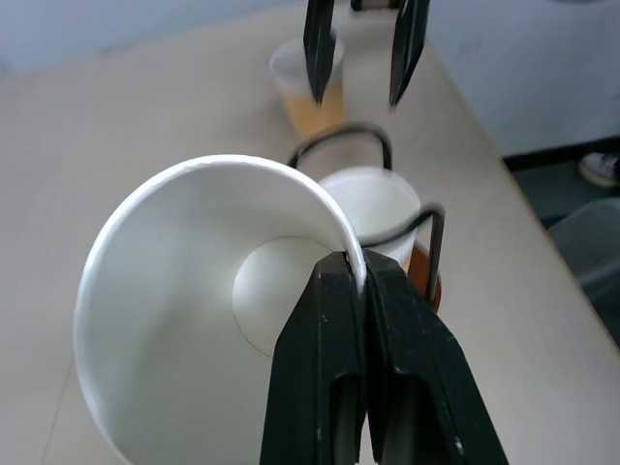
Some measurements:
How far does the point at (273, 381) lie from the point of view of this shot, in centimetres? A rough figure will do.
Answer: 6 cm.
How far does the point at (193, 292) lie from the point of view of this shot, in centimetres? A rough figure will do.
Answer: 14 cm.
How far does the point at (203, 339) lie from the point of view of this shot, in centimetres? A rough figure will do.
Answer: 14 cm.
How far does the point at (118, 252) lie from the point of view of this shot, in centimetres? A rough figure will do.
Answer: 9 cm.
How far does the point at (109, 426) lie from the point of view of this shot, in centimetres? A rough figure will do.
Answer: 8 cm.
